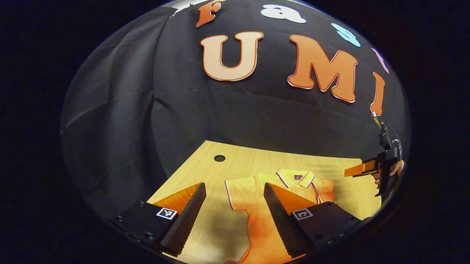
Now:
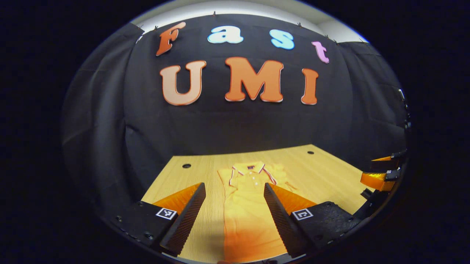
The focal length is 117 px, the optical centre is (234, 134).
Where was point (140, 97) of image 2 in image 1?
[175, 68]
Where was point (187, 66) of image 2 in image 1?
[237, 36]
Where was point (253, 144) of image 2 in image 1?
[305, 146]
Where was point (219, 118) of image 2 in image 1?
[274, 106]
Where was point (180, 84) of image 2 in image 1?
[227, 56]
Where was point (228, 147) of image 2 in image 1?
[276, 143]
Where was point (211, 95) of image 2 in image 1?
[268, 75]
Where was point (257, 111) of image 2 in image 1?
[324, 107]
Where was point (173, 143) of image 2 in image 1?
[209, 126]
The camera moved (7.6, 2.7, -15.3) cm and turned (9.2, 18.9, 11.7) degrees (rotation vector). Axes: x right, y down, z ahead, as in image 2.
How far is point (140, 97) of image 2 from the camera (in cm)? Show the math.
In image 1: (175, 68)
Lens distortion: too large to triangulate
Estimated depth ≈ 57.6 cm
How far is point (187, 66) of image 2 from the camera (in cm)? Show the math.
In image 1: (237, 36)
Lens distortion: too large to triangulate
Estimated depth ≈ 59.1 cm
